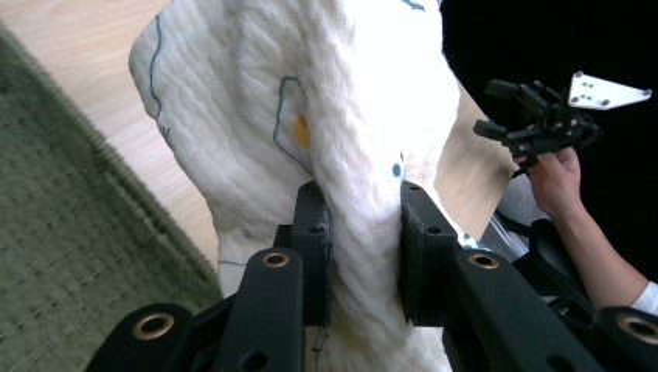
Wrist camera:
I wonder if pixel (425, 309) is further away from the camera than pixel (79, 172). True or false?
False.
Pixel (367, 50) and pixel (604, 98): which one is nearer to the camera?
Pixel (367, 50) and pixel (604, 98) differ in depth, and the closer of them is pixel (367, 50).
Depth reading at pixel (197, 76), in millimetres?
The distance between the lens and pixel (197, 76) is 109 mm.
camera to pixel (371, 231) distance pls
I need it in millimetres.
The distance between the lens and pixel (371, 231) is 84 mm.
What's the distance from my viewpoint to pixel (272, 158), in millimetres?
The depth of pixel (272, 158) is 103 mm.
